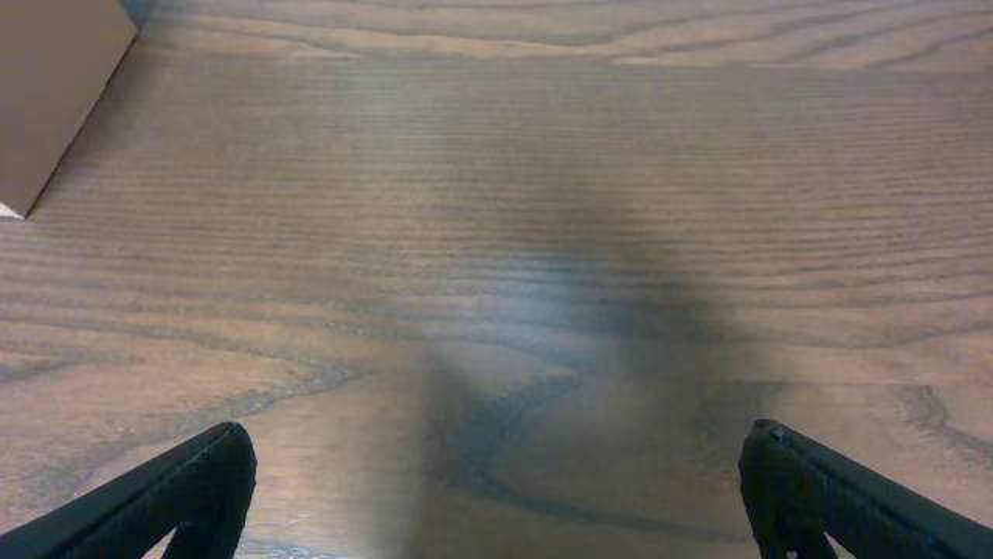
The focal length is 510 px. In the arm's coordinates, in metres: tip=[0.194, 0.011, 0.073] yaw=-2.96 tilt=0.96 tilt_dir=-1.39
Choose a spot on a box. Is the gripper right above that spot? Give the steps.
Box: pixel (67, 38)
Spot straight below the gripper: (491, 511)
Error right in the picture ≈ -0.213 m
Error up in the picture ≈ 0.210 m
Picture right, in the arm's axes = (cos(yaw), sin(yaw)) = (cos(-2.96), sin(-2.96)) = (-0.984, -0.181)
Picture up, in the arm's axes = (-sin(yaw), cos(yaw)) = (0.181, -0.984)
Move = error right × picture right + error up × picture up = -0.213 × (-0.984, -0.181) + 0.210 × (0.181, -0.984) = (0.248, -0.168) m
Target = tip + move = (0.194, 0.011) + (0.248, -0.168) = (0.442, -0.157) m
Length of the move = √(0.248² + (-0.168)²) = 0.300 m
Lined up (within 0.02 m)? 0.300 ≥ 0.02, so no
